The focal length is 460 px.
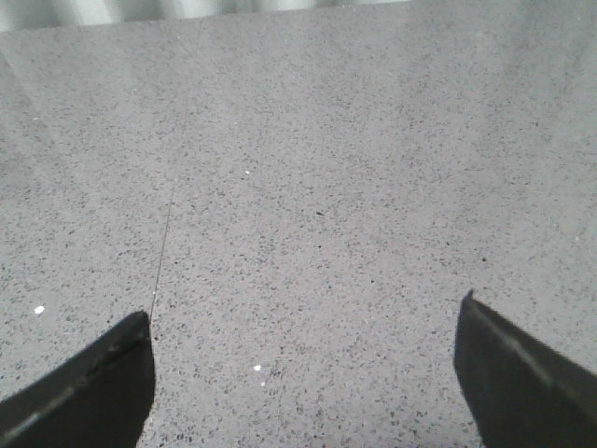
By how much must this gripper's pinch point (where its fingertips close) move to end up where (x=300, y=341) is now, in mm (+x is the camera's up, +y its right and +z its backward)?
(-51, 0, -181)

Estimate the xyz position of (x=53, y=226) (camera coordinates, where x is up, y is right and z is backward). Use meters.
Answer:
(-0.011, -0.194, -0.372)

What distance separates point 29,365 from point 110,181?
0.17 metres

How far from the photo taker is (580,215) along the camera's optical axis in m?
0.36

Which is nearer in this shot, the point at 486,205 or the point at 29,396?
the point at 29,396

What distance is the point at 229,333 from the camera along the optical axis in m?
0.30

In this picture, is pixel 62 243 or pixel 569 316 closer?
pixel 569 316

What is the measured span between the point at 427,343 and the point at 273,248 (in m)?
0.13

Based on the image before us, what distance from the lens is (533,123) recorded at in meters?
0.43

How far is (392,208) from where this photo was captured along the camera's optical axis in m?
0.37

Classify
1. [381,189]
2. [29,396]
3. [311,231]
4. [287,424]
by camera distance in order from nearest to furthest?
1. [29,396]
2. [287,424]
3. [311,231]
4. [381,189]

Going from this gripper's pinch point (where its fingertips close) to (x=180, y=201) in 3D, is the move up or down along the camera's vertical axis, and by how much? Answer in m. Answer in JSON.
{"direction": "up", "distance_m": 0.042}

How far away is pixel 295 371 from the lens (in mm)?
284

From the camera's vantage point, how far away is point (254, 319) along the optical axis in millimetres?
309

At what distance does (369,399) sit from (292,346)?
0.185 ft

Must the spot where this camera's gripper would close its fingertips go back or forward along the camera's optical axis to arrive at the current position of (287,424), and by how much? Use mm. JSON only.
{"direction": "forward", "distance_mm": 148}

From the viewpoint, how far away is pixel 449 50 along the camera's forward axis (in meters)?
0.52

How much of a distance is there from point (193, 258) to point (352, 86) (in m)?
0.26

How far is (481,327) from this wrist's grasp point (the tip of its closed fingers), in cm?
4.1

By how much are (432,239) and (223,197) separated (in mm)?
171

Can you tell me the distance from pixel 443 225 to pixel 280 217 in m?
0.13

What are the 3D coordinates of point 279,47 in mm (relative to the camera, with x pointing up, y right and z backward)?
(196, -19, -546)

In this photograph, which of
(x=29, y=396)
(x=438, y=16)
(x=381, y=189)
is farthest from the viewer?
(x=438, y=16)

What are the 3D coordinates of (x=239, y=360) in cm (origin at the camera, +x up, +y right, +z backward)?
(-9.3, -3.5, -29.0)

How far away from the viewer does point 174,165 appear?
0.41 metres

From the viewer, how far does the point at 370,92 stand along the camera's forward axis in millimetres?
476

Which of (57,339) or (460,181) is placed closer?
(57,339)
